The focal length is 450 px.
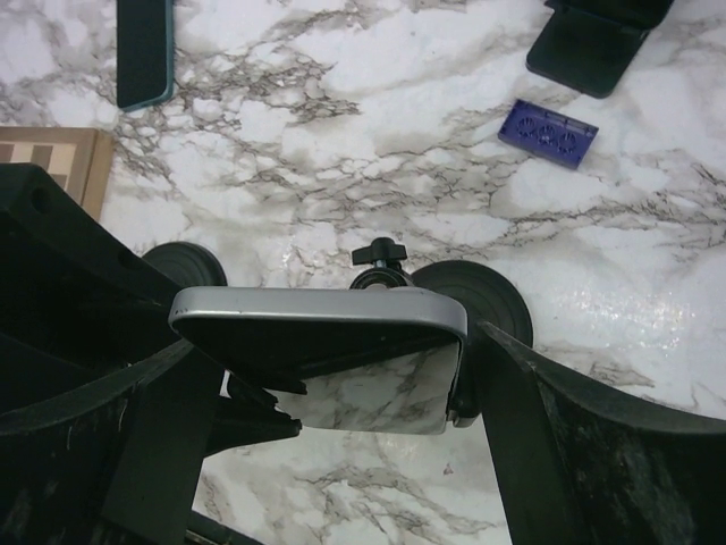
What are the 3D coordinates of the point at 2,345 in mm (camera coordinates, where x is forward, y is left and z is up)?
(112, 92, -18)

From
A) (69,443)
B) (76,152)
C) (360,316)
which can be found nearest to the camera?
(69,443)

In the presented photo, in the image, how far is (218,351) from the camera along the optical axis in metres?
0.122

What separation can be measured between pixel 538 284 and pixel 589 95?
0.149 meters

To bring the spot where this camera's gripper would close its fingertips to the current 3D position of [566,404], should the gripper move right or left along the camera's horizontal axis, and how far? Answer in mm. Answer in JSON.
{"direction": "right", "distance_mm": 42}

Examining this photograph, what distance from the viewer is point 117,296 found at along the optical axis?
150mm

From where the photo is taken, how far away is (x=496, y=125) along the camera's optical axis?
0.354 meters

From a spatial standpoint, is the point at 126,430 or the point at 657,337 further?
the point at 657,337

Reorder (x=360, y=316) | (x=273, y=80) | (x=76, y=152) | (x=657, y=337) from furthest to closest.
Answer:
(x=76, y=152) → (x=273, y=80) → (x=657, y=337) → (x=360, y=316)

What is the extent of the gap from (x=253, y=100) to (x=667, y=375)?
1.356 feet

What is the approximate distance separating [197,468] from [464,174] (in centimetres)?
29.7

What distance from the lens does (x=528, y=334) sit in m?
0.316

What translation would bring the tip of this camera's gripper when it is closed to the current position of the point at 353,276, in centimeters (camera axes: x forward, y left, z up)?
(22.5, 0.5, 1.8)

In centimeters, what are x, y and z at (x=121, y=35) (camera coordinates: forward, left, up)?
(48.7, 27.0, 26.4)

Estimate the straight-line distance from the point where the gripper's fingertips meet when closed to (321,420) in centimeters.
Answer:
5.5

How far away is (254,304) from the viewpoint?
0.102 meters

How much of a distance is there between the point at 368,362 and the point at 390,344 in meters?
0.016

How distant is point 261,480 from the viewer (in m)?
0.375

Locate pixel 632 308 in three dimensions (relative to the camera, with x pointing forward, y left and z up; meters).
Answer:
(0.307, -0.185, -0.023)

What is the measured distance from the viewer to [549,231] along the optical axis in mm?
331

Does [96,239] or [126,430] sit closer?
[126,430]

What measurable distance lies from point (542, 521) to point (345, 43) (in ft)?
1.363

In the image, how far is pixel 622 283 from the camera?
311mm

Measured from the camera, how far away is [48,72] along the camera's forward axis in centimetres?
52.9

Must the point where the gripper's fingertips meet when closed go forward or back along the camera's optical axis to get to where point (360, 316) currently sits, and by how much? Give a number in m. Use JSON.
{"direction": "back", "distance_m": 0.048}

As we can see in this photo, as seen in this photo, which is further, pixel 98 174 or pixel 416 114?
pixel 98 174

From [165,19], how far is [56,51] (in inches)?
6.74
